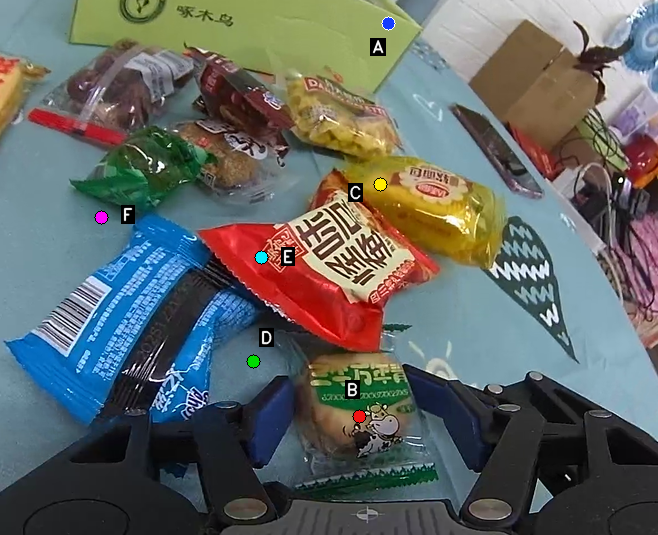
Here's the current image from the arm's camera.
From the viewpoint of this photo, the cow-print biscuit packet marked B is 6 inches away.
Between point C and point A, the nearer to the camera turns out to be point C.
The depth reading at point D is 7 inches.
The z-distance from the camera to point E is 6 inches.
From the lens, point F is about 7 inches away.
